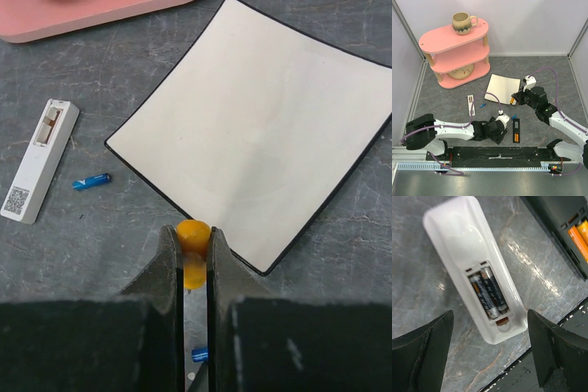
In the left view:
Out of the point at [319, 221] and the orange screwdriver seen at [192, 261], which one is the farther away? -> the point at [319, 221]
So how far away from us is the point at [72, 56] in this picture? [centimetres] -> 42.4 cm
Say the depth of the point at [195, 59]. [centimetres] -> 34.5 cm
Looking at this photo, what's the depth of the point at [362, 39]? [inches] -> 12.2 in
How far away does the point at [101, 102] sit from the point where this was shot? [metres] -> 0.386 m
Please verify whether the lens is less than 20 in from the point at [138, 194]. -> yep
